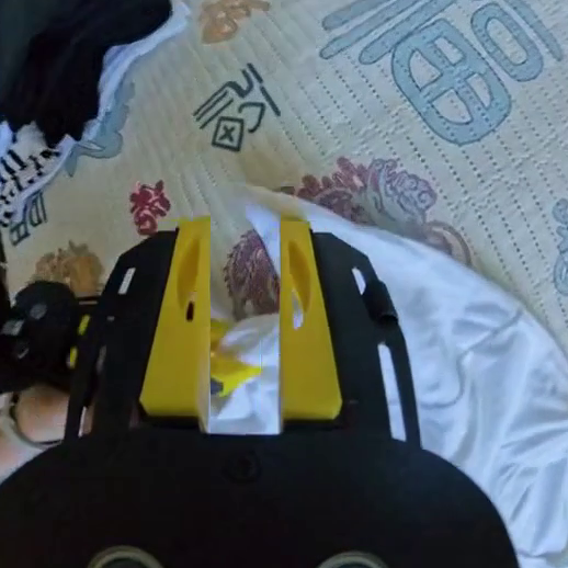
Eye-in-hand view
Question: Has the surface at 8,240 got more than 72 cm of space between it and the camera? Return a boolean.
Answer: False

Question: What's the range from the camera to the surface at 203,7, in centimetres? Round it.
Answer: 21 cm.

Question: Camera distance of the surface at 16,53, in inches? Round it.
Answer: 6 in.

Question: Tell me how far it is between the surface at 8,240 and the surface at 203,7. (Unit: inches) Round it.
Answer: 16 in.

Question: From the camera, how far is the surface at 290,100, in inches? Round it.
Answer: 8 in.

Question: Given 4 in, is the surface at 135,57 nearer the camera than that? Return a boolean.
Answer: False

